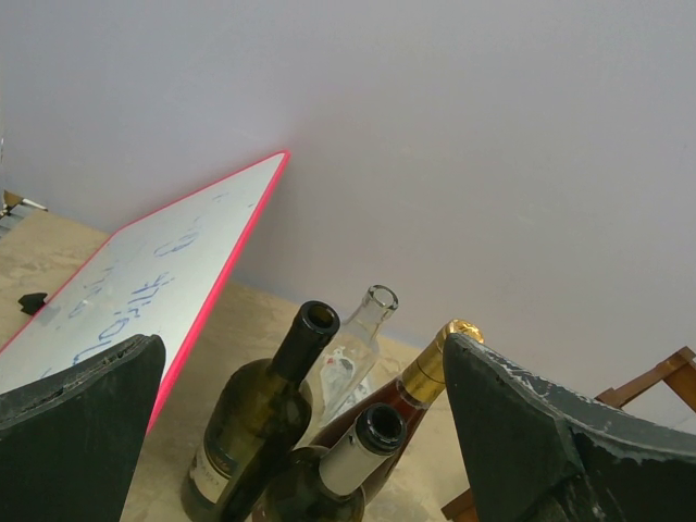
Operator: Point to a red-edged whiteboard, then give the depth in mm.
Robot: (151, 283), 403 millimeters
Operator: Estimate, in the real 3D scene, the distance from pixel (645, 21) to the open green bottle at (262, 413).
Robot: 506 millimeters
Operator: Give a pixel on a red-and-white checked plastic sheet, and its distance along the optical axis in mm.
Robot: I can't tell, because I don't see any red-and-white checked plastic sheet.
